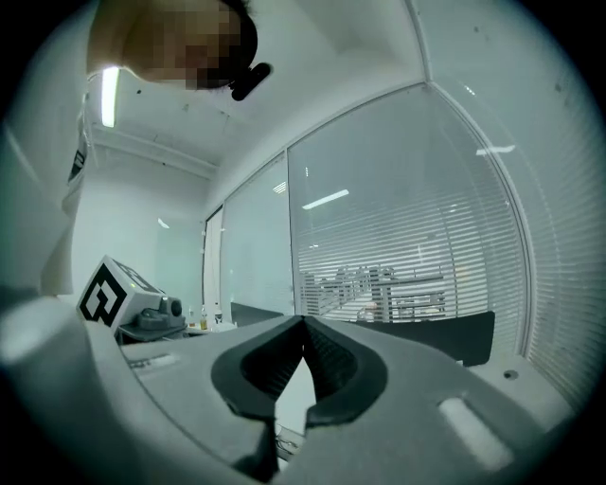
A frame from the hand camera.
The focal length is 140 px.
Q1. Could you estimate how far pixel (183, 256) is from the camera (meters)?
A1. Approx. 2.08 m.

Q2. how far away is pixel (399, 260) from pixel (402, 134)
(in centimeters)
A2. Approx. 70 cm.

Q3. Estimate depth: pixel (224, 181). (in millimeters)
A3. Approx. 2025 mm.

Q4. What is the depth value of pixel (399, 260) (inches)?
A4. Approx. 23 in.

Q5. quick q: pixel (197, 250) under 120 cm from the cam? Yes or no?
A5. No.

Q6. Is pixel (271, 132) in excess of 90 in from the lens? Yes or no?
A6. No.

